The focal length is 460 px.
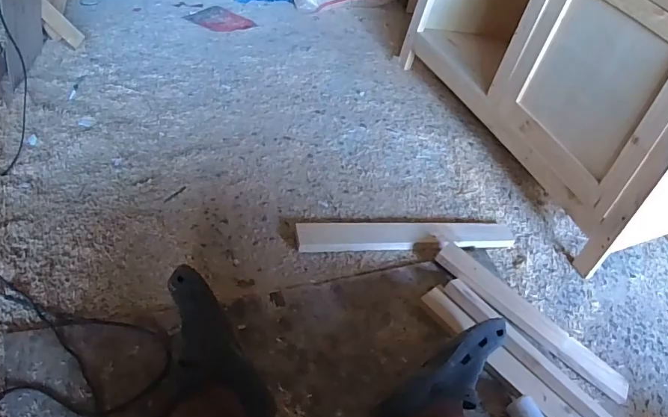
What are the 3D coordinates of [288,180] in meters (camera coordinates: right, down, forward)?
(-0.113, -0.069, 1.129)

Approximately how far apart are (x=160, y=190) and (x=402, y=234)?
23.06 inches

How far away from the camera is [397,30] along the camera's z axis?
2.158 metres

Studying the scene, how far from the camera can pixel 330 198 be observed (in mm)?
1110

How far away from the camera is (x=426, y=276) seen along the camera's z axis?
0.987 m

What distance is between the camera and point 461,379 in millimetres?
719

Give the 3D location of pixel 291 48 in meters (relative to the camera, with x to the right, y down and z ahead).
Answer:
(-0.193, -0.624, 1.740)

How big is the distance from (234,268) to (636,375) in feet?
3.197

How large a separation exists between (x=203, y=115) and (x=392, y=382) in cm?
89.7

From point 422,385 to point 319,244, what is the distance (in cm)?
39.3

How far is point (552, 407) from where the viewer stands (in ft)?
2.524

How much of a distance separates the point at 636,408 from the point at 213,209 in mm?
1095

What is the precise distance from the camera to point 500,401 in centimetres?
79.2

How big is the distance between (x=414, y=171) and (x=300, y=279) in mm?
508

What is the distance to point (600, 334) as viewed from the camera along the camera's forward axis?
0.972 meters

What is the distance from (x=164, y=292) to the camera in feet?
2.767

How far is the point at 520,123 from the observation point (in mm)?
1247

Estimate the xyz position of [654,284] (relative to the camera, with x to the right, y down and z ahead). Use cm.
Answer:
(97.0, 22.6, 114.1)
